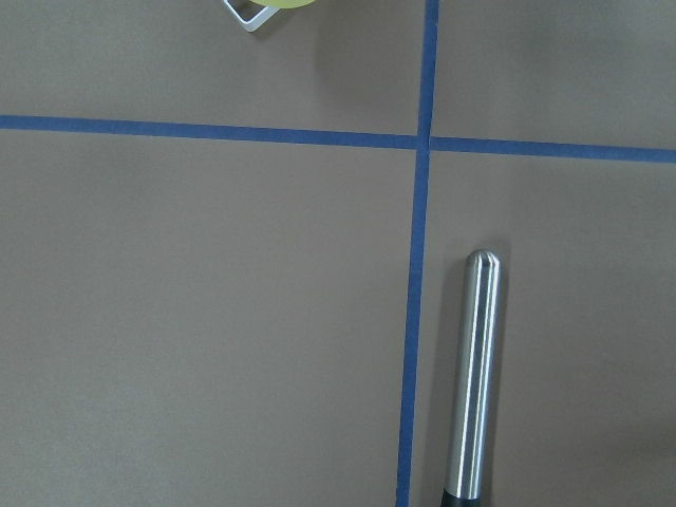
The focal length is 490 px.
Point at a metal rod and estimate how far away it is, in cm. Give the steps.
Position in the image: (482, 268)
Opposite edges: (456, 377), (489, 381)
Apparent size = sqrt((489 - 456)**2 + (381 - 377)**2) = 33 px
Physical size ~ 2.2 cm
Distance from the camera = focal length * physical size / apparent size = 490 * 2.2 / 33 = 32.7 cm
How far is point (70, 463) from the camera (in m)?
0.365
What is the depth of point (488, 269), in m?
0.339
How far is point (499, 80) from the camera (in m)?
0.348
